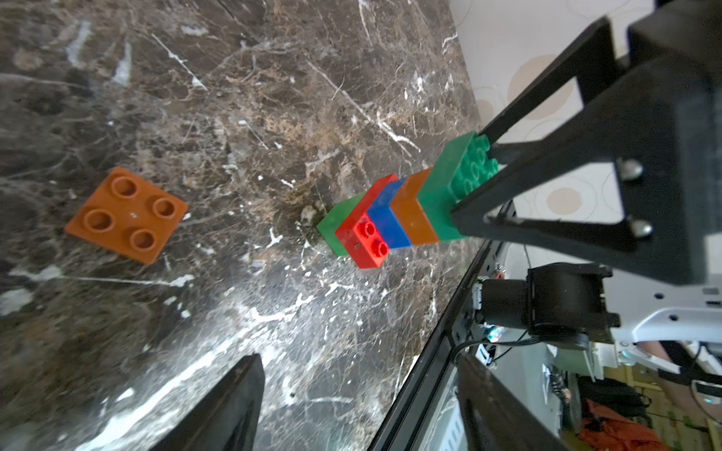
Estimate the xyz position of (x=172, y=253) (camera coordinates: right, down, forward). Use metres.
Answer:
(-0.102, 0.015, 0.139)

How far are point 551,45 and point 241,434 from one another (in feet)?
2.142

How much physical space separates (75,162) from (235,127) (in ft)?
0.263

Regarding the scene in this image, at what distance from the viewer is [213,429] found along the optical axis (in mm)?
65

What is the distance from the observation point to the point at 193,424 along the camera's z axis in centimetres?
6.3

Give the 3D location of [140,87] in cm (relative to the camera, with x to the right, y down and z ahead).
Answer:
(-11.9, -7.1, 13.8)

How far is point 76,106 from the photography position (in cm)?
12.0

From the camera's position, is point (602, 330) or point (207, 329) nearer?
point (207, 329)

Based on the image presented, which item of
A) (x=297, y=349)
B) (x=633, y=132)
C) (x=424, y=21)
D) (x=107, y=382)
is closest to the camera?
(x=633, y=132)

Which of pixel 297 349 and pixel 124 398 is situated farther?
pixel 297 349

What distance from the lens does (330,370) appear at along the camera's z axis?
0.658ft

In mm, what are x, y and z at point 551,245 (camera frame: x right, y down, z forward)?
(81, 8, 105)

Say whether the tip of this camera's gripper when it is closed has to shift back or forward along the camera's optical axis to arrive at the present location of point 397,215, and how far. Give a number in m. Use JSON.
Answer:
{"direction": "forward", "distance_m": 0.055}

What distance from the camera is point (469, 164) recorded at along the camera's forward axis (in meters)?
0.137

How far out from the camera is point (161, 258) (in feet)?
0.445

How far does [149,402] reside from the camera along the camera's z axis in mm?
126

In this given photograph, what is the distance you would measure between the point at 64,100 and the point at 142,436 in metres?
0.155

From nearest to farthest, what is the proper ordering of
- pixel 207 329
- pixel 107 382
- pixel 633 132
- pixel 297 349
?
pixel 633 132, pixel 107 382, pixel 207 329, pixel 297 349

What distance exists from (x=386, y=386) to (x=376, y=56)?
13.03 inches

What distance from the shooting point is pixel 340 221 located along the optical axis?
0.195 meters

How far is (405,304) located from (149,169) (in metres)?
0.242

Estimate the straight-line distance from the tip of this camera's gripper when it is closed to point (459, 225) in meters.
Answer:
0.078

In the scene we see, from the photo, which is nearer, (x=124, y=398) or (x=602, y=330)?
(x=124, y=398)

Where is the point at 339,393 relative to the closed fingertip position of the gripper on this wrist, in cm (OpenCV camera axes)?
(-1.5, 7.7, 10.9)

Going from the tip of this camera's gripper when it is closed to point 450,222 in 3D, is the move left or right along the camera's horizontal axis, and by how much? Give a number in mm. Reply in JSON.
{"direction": "right", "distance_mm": 49}

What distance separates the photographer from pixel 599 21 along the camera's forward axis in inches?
4.58
